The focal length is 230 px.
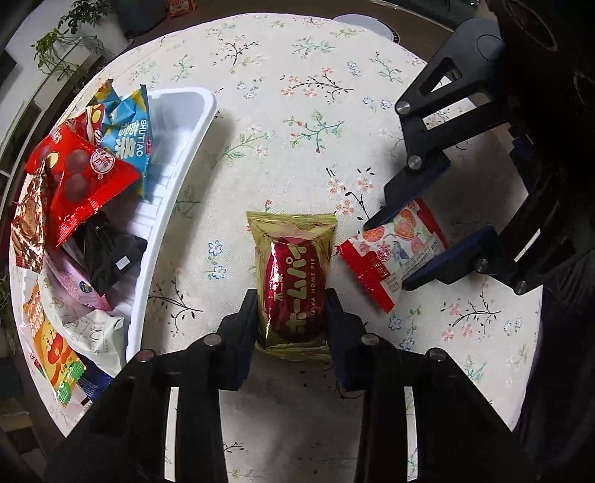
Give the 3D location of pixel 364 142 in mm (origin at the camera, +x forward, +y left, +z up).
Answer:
(140, -50, 65)

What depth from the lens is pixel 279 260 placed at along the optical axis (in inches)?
3.98

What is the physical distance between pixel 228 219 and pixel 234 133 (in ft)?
0.206

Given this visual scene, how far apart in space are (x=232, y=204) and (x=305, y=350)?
0.092 m

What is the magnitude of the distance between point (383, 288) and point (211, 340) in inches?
3.45

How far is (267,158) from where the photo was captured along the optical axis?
0.462 ft

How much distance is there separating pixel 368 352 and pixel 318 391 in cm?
6.6

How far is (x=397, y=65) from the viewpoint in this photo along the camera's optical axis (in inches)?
6.20

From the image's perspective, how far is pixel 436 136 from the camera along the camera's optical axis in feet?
0.249

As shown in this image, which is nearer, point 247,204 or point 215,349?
point 215,349

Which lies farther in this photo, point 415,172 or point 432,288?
point 432,288

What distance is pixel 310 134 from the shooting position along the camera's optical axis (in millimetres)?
143

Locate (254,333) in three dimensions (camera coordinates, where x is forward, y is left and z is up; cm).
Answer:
(9.8, 1.7, -4.3)

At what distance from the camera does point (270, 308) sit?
10.0 centimetres

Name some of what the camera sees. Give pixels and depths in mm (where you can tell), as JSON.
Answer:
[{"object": "strawberry packet", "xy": [391, 253], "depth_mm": 117}, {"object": "long white tray", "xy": [159, 215]}, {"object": "red pie label", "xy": [294, 282], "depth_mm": 101}]

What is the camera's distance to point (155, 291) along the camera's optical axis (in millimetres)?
126

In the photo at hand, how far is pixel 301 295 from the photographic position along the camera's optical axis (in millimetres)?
101

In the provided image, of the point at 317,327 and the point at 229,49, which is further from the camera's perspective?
the point at 229,49
